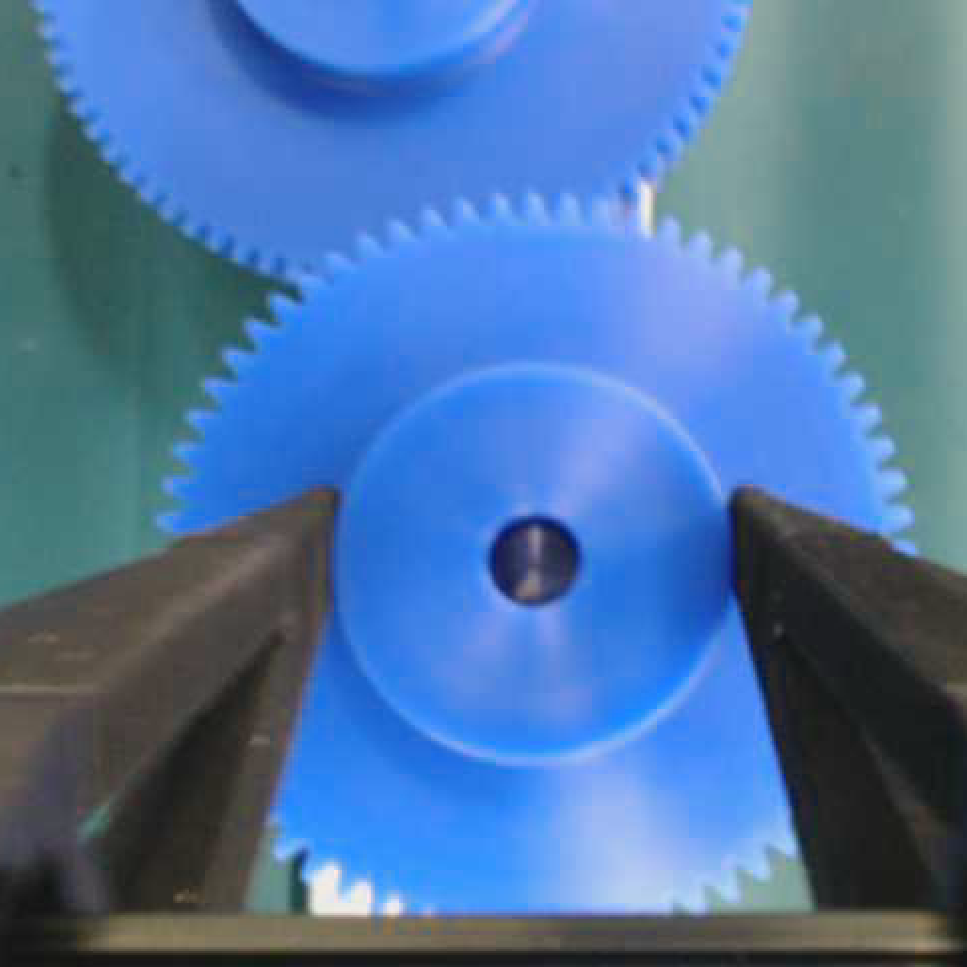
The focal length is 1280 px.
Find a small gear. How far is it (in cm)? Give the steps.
Location: (534, 665)
Opposite edges: (437, 215), (674, 900)
Size in the image = √((674 − 437)² + (900 − 215)²) = 725 px
True size ≈ 9.4 cm
Distance from the camera = focal length × true size / size in the image = 1280 × 9.4 / 725 = 16.6 cm
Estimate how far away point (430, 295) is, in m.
0.166
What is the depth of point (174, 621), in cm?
10.4
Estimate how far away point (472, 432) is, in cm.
15.9
